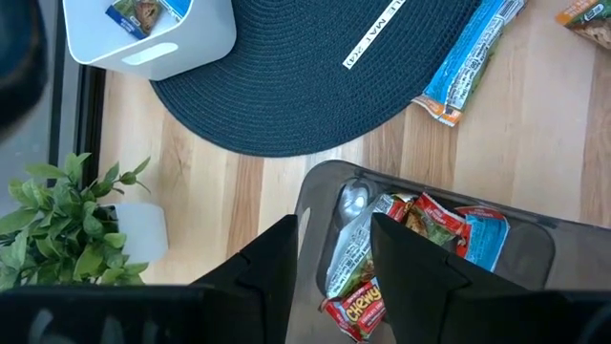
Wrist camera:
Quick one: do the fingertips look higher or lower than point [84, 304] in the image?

The fingertips are higher in the image.

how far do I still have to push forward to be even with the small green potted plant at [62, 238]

For the fingertips to be even with the small green potted plant at [62, 238], the arm must advance 11.1 cm.

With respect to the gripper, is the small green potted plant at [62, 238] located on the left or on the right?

The lateral correction needed for the small green potted plant at [62, 238] is to the left.

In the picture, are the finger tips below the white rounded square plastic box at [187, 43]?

Yes.

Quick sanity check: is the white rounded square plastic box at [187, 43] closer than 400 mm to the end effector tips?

Yes.

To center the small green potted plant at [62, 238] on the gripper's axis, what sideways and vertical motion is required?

In the tool frame, pointing the fingers straight at the small green potted plant at [62, 238] calls for a shift of 20.3 cm left and 7.3 cm down.

